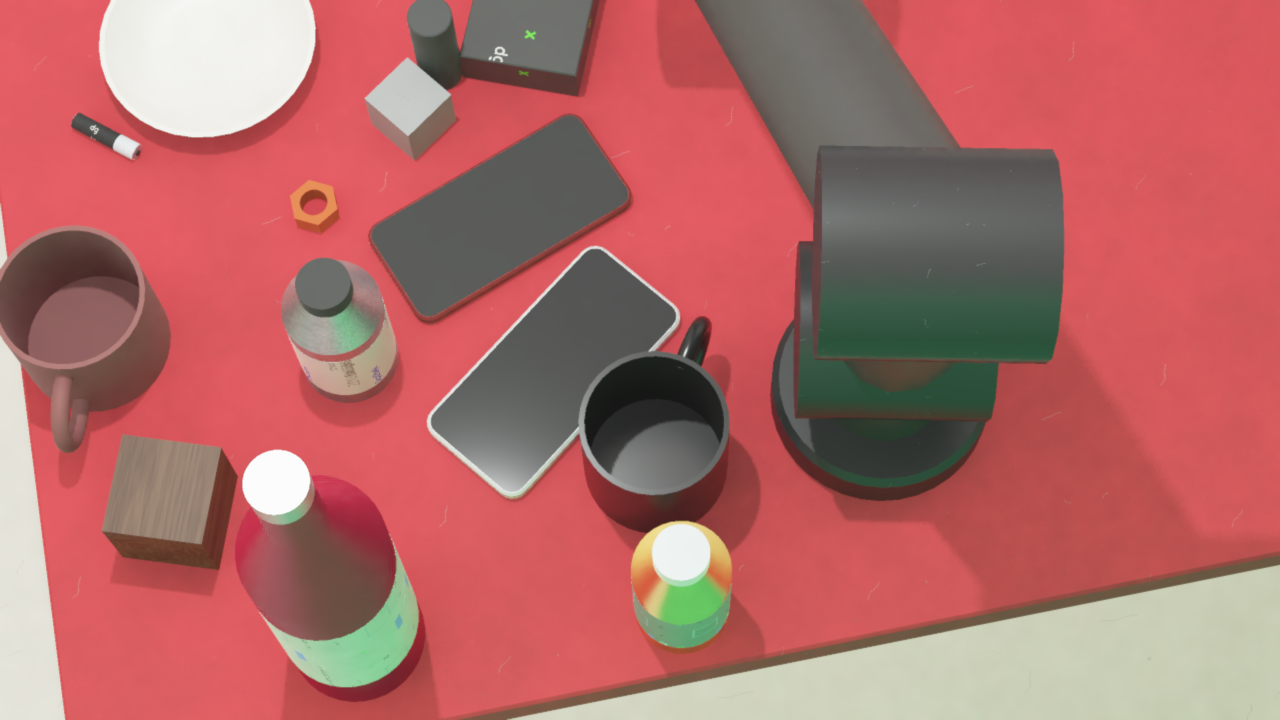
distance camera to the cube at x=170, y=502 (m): 1.40
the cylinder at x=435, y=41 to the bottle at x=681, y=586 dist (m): 0.37
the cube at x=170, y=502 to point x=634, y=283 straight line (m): 0.30
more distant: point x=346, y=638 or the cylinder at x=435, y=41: cylinder at x=435, y=41
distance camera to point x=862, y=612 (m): 1.43
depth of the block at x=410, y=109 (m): 1.50
